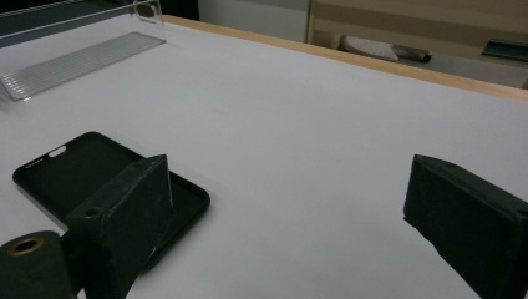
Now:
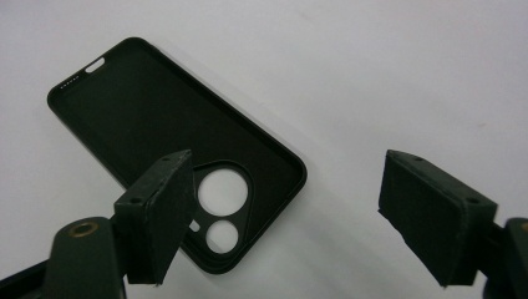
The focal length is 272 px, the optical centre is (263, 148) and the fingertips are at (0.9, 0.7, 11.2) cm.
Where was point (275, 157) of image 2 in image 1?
[188, 194]
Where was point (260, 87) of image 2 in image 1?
[183, 154]
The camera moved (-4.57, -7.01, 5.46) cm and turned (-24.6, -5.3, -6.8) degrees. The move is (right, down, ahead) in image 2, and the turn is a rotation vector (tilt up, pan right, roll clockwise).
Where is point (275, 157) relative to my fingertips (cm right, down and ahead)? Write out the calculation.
In image 1: (188, 194)
Lens distortion: small
Without the rotation = (188, 194) rotated by (24.6, 5.3, 6.8) degrees = (215, 68)
Disparity in y = 68 − 157 = -89 px
Pixels from centre = 68 − 148 = -80 px
Depth = (focal length × move down − pixels from centre × move ahead) ÷ disparity = (272 × (-7.01) − (-80) × 5.46) ÷ (-89) = (-1906.72 − (-436.8)) ÷ (-89) = -1469.92 ÷ (-89) = 16.5 cm
Right of the camera = (x − centre x) × depth ÷ focal length = (275 − 263) × 16.5 ÷ 272 = 0.7 cm
Down from the camera = (y − centre y) × depth ÷ focal length = (157 − 148) × 16.5 ÷ 272 = 0.5 cm
From the fingertips = (right, down, depth) − fingertips = (0.7, 0.5, 16.5) − (0.9, 0.7, 11.2) = (-0.2, -0.2, 5.3) cm
Would the fingertips close on that exact spot? no
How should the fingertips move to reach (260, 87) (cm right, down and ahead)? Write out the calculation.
In image 1: (183, 154)
Lens distortion: small
Without the rotation = (183, 154) rotated by (24.6, 5.3, 6.8) degrees = (211, 23)
Disparity in y = 23 − 87 = -64 px
Pixels from centre = 23 − 148 = -125 px
Depth = (focal length × move down − pixels from centre × move ahead) ÷ disparity = (272 × (-7.01) − (-125) × 5.46) ÷ (-64) = (-1906.72 − (-682.5)) ÷ (-64) = -1224.22 ÷ (-64) = 19.1 cm
Right of the camera = (x − centre x) × depth ÷ focal length = (260 − 263) × 19.1 ÷ 272 = -0.2 cm
Down from the camera = (y − centre y) × depth ÷ focal length = (87 − 148) × 19.1 ÷ 272 = -4.3 cm
From the fingertips = (right, down, depth) − fingertips = (-0.2, -4.3, 19.1) − (0.9, 0.7, 11.2) = (-1.1, -5.0, 7.9) cm
Would the fingertips close on that exact spot? no
